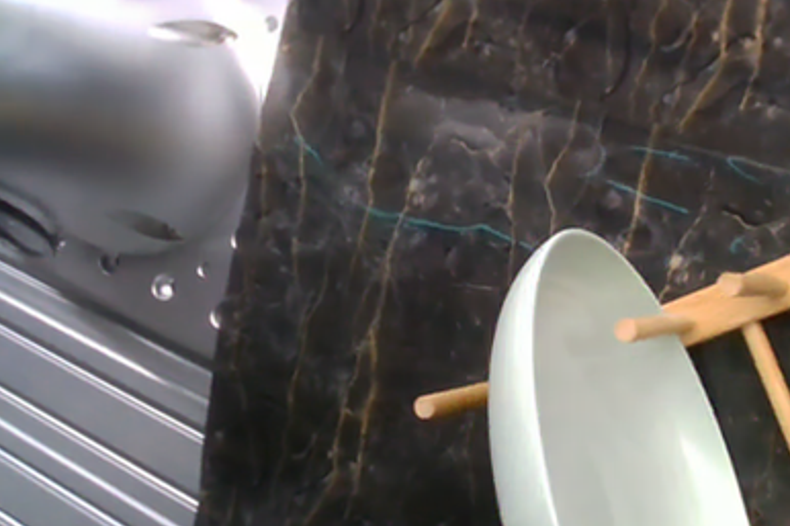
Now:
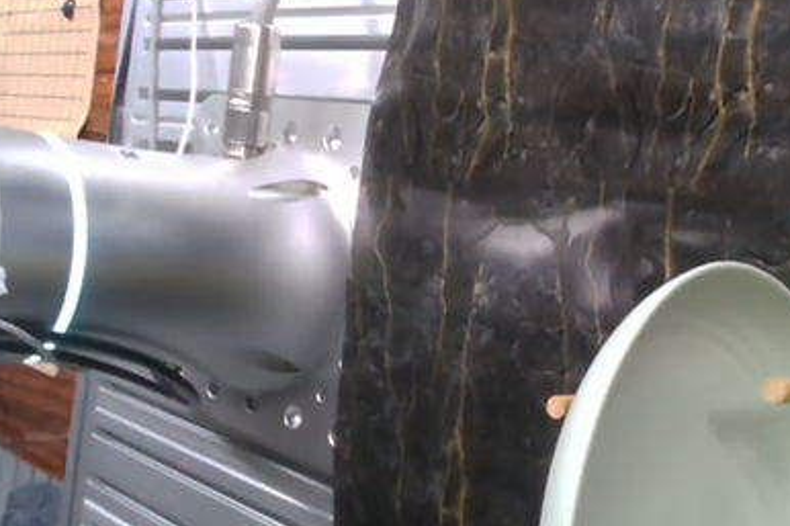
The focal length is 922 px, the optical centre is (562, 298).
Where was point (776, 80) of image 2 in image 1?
[787, 36]
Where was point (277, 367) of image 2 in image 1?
[153, 232]
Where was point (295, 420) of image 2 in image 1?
[165, 291]
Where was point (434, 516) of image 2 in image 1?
[335, 416]
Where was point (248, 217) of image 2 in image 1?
[147, 61]
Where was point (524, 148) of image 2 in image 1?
[489, 42]
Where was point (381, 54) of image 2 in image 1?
out of view
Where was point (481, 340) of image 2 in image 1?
[412, 242]
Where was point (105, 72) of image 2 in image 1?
out of view
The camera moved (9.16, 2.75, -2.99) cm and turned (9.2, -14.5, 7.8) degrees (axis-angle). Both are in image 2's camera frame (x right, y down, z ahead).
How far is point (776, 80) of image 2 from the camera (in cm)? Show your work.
Same point in image 1: (787, 36)
Lens distortion: small
Corrected for the turn = (787, 36) rotated by (-9.2, 14.5, -7.8) degrees = (1011, 128)
Disparity in x = 1011 - 776 = 235 px
Pixels from centre = 1011 - 562 = 449 px
Depth = (focal length · move right - pixels from centre · move ahead) / disparity = (922 · 9.16 - 449 · (-2.99)) / 235 = (8445.52 - (-1342.51)) / 235 = 9788.03 / 235 = 41.7 cm
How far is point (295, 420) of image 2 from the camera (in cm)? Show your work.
Same point in image 1: (165, 291)
Lens distortion: small
Corrected for the turn = (165, 291) rotated by (-9.2, 14.5, -7.8) degrees = (428, 472)
Disparity in x = 428 - 295 = 133 px
Pixels from centre = 428 - 562 = -134 px
Depth = (focal length · move right - pixels from centre · move ahead) / disparity = (922 · 9.16 - (-134) · (-2.99)) / 133 = (8445.52 - 400.66) / 133 = 8044.86 / 133 = 60.5 cm
